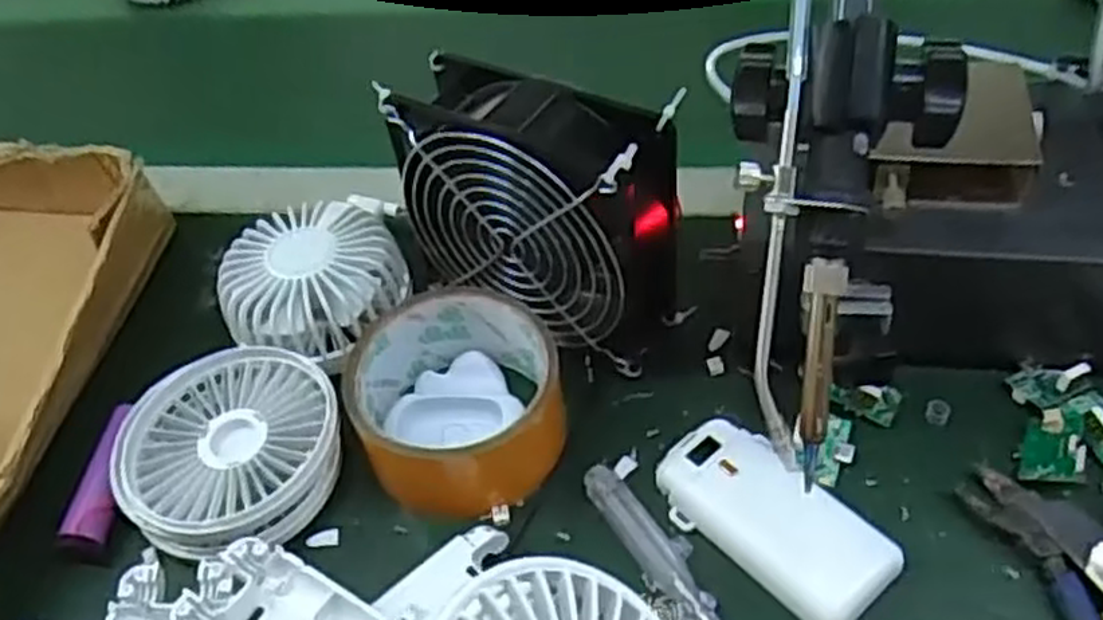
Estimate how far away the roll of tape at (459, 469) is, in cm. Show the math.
Opposite edges: (456, 287), (456, 517)
True size ≈ 9.7 cm
Size in pixels = 517 - 287 = 230 px
Focal length ≈ 940 px
Depth = focal length · true size / size in pixels = 940 · 9.7 / 230 = 39.6 cm
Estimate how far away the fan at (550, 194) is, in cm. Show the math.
Opposite edges: (372, 83), (635, 376)
True size ≈ 17.1 cm
Size in pixels = √((635 - 372)² + (376 - 83)²) = 394 px
Depth = focal length · true size / size in pixels = 940 · 17.1 / 394 = 40.8 cm
